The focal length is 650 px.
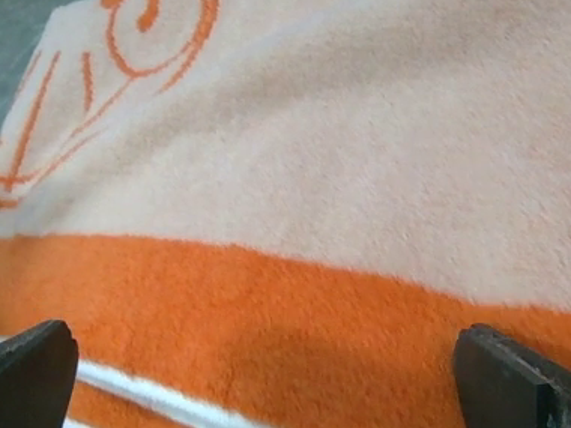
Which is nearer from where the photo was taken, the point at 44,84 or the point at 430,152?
the point at 430,152

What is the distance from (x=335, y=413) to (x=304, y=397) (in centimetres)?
1.1

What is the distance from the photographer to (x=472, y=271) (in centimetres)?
15.8

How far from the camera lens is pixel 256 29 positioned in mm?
248

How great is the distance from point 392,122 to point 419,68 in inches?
0.71

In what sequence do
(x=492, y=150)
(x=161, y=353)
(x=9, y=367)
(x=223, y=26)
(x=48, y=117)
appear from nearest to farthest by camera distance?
(x=9, y=367) → (x=492, y=150) → (x=161, y=353) → (x=223, y=26) → (x=48, y=117)

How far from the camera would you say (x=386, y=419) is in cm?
15.3

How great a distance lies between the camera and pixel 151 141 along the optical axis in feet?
0.855

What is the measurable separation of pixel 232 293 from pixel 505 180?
0.085 meters

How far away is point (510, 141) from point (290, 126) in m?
0.076

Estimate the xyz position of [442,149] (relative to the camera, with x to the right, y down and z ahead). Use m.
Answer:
(0.043, -0.018, 0.181)

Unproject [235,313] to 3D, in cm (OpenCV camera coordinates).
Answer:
(-1.5, 3.0, 19.3)

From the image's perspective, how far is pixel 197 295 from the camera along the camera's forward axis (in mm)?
207

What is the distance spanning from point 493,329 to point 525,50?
0.081 m

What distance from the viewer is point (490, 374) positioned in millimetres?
123

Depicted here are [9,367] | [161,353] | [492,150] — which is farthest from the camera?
[161,353]

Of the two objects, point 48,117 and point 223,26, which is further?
point 48,117

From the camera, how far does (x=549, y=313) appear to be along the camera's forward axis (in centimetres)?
14.1

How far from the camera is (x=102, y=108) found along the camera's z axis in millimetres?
296

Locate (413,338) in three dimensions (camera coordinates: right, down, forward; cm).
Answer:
(3.1, 3.0, 15.4)

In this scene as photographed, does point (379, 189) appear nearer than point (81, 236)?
Yes

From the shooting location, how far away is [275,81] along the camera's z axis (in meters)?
0.230

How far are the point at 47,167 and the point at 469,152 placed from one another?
8.04 inches
